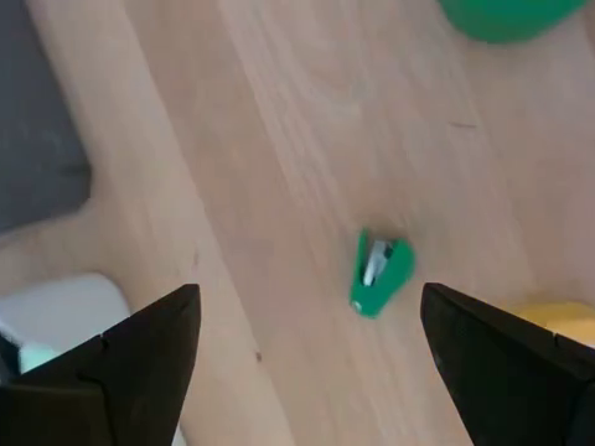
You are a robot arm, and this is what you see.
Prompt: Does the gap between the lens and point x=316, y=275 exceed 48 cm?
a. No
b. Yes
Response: a

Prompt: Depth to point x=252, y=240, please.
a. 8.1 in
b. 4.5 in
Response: a

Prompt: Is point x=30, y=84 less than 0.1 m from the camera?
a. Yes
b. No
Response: b

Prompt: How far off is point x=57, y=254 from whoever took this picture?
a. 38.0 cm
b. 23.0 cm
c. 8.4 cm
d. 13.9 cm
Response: b

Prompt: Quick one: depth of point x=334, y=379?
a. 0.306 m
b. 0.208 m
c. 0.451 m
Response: b

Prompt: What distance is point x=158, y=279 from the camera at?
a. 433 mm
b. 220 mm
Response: b

